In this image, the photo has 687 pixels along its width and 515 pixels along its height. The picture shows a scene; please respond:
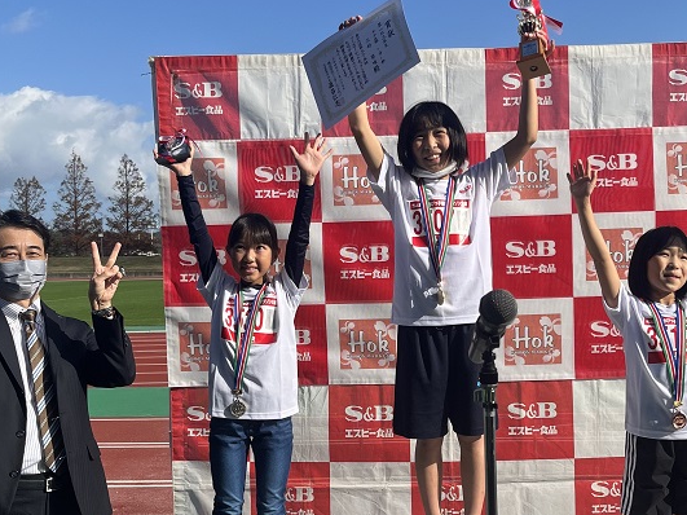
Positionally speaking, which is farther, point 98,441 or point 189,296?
point 98,441

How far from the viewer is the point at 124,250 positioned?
61897mm

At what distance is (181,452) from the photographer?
13.5 ft

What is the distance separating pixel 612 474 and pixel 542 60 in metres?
2.34

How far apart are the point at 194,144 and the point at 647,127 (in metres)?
2.36

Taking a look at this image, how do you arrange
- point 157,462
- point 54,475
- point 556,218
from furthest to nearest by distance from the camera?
1. point 157,462
2. point 556,218
3. point 54,475

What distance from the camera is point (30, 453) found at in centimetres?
245

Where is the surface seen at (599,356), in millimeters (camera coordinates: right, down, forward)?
(1345, 520, 3983)

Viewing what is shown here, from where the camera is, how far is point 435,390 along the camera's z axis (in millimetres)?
3029

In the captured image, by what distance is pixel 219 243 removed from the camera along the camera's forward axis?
13.4ft

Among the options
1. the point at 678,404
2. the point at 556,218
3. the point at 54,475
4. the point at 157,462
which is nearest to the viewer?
the point at 54,475

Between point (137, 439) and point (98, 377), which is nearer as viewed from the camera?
point (98, 377)

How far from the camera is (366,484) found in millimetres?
4075

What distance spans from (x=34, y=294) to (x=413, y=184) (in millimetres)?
1506

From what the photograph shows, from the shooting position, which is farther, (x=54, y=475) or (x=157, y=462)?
(x=157, y=462)

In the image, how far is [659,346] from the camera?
2996 millimetres

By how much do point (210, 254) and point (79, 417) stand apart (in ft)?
3.12

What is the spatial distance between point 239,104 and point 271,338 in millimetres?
1474

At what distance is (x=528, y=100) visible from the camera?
3.05m

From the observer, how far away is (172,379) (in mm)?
4084

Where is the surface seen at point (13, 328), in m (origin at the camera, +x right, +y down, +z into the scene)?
(-1.08, 0.23, 2.53)

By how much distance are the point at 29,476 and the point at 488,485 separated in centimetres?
145

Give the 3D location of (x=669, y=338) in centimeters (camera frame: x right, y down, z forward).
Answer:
(129, 32, 299)
